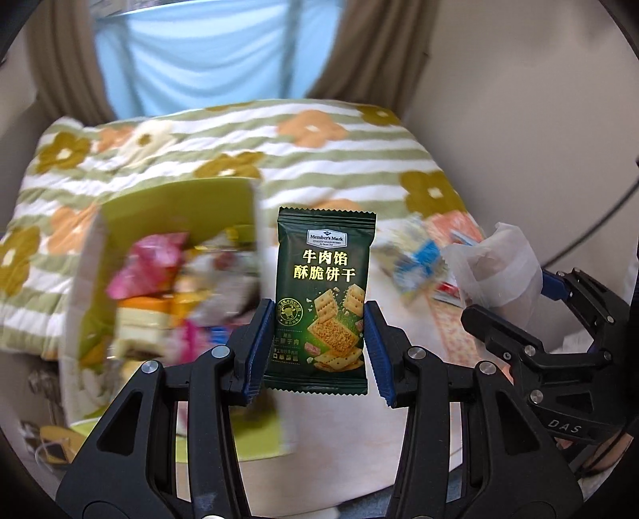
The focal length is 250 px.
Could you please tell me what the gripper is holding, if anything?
A dark green snack packet

how much further back is point column 398, row 154 compared to point column 340, row 335
Approximately 82.5 cm.

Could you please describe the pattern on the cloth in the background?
It has green and white stripes with orange, white and olive-yellow flowers.

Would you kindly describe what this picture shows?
A black gripper with blue fingertips holds up a small green snack packet in front of a box of assorted packaged items, with a floral striped cloth and a curtained window behind.

So how much further back is point column 495, row 190 than the dark green cracker packet at column 323, row 295, then?
Approximately 66.6 cm.

What distance is point column 443, row 165 from the camera at?
Approximately 103.4 cm.

I'd like to know the distance between point column 272, row 217 and point column 425, row 360.
Approximately 62.0 cm.

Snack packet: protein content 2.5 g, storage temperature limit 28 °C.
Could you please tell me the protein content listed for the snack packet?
The listed protein content is 2.5 g.

